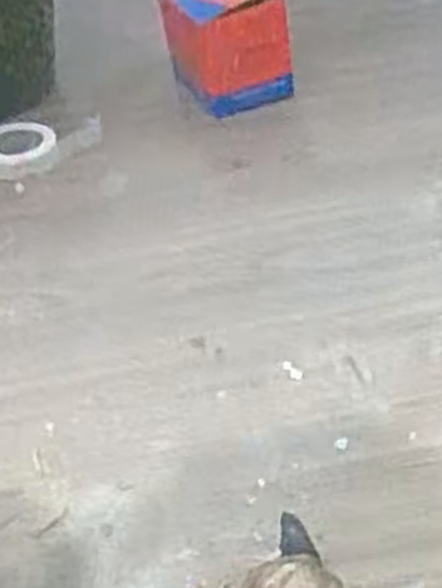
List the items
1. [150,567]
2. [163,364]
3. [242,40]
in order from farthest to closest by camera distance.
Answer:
[242,40]
[163,364]
[150,567]

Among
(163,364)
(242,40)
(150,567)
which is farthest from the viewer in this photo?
(242,40)

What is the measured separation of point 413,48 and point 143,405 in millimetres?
686

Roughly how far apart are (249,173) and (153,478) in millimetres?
358

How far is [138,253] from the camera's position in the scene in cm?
87.9

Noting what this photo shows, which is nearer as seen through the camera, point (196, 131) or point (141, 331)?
point (141, 331)

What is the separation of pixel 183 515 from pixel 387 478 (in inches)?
5.48

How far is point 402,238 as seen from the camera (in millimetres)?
839

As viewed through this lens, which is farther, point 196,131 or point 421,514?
point 196,131

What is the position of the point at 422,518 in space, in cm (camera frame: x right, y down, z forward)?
(13.1, 14.6, 62.6)

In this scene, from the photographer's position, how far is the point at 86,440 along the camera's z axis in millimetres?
720

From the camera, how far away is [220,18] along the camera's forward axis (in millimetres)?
1000

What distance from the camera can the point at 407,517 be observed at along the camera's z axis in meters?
0.63

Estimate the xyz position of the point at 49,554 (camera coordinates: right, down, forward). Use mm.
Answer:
(-112, 171, 649)

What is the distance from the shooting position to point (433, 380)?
2.364 ft

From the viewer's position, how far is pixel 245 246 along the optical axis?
34.29 inches

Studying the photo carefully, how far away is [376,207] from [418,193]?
0.154 ft

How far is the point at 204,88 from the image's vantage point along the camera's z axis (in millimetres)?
1062

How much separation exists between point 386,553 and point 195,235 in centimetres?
38.0

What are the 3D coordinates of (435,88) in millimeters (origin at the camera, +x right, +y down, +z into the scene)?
(236, -226, 1099)

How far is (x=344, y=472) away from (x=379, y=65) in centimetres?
63.1

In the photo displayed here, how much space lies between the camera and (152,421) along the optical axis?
2.378 ft

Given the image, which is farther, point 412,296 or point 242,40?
point 242,40
